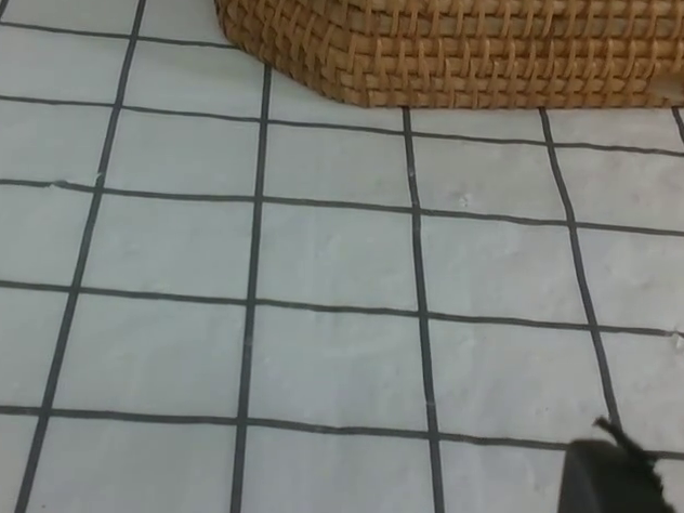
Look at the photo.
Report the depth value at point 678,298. 29.7 centimetres or so.
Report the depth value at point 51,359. 25.1 centimetres or so.
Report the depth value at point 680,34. 33.2 centimetres or so.
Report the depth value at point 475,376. 26.7 centimetres or so.
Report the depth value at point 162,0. 36.6 centimetres or so.
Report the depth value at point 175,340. 26.0 centimetres or so.
